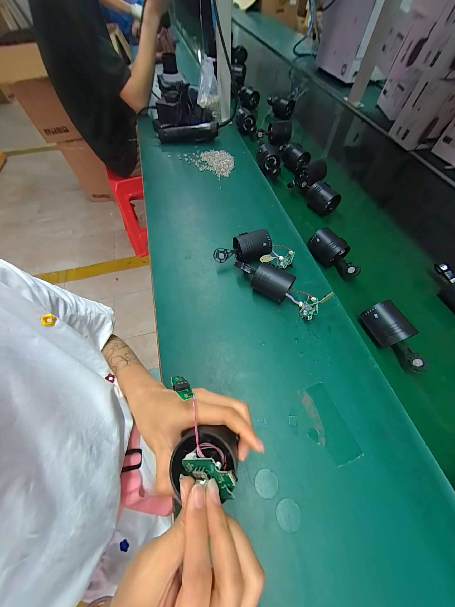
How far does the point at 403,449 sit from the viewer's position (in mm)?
279

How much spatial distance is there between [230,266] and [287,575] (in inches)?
17.17

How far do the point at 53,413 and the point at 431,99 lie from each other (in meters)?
1.159

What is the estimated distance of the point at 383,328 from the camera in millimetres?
339

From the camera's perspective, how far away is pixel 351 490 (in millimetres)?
263

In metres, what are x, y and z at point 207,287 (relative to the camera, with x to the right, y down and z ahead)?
(-0.040, -0.033, 0.417)

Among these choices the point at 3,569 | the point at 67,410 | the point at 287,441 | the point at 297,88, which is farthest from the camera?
the point at 297,88

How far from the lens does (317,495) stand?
0.260m

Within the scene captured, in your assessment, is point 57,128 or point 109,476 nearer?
point 109,476

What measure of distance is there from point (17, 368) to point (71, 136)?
2.045 m

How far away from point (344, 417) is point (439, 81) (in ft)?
3.189

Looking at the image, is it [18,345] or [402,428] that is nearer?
[18,345]

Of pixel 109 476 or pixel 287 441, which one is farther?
pixel 287 441

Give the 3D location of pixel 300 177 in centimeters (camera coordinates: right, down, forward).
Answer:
(20.7, -35.5, 58.4)

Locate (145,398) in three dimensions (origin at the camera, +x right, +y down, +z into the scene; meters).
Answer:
(-0.093, 0.108, 0.234)

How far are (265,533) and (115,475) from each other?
192 millimetres

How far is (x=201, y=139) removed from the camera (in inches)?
28.39

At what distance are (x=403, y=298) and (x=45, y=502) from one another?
0.667m

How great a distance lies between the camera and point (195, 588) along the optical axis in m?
0.109

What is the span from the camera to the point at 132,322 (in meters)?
1.173

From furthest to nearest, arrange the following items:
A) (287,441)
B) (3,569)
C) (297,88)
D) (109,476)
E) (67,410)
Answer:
(297,88) → (287,441) → (109,476) → (67,410) → (3,569)

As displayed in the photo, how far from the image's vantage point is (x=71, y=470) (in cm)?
21.0

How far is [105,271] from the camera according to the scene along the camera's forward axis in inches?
58.02
